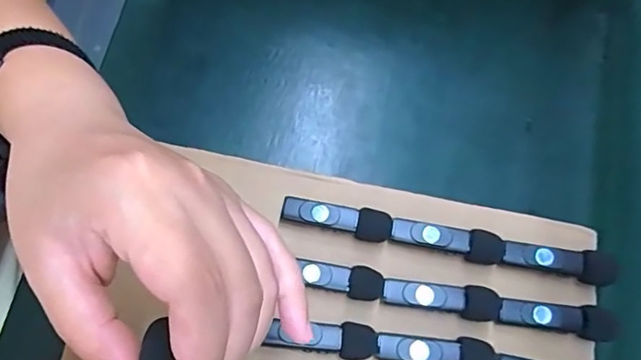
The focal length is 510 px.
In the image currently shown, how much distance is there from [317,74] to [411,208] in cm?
12.6

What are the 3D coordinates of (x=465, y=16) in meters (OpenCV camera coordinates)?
(0.106, -0.121, 0.408)

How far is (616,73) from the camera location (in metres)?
0.415

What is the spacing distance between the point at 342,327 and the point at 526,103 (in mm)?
220

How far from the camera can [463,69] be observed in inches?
15.51

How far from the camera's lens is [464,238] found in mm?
310

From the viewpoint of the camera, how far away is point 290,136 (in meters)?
0.365

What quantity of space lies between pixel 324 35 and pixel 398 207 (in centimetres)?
15.1

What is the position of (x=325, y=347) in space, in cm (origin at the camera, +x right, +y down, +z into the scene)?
(0.3, 9.2, 27.9)

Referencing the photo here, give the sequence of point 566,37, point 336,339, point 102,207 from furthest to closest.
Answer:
1. point 566,37
2. point 336,339
3. point 102,207

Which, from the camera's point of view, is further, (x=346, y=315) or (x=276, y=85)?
(x=276, y=85)

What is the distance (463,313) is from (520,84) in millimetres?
185

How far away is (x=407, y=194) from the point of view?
0.331m

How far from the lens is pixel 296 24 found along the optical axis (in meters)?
0.400

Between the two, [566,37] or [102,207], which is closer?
[102,207]

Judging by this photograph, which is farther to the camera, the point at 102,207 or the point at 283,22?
the point at 283,22

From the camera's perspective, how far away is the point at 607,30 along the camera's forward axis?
419 mm

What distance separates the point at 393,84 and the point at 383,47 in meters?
0.032

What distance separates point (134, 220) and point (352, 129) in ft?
0.803

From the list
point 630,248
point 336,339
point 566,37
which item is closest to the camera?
point 336,339

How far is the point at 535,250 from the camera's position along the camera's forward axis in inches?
12.24

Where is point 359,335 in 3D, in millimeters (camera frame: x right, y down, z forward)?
(21, 86, 284)

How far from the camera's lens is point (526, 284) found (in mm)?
319
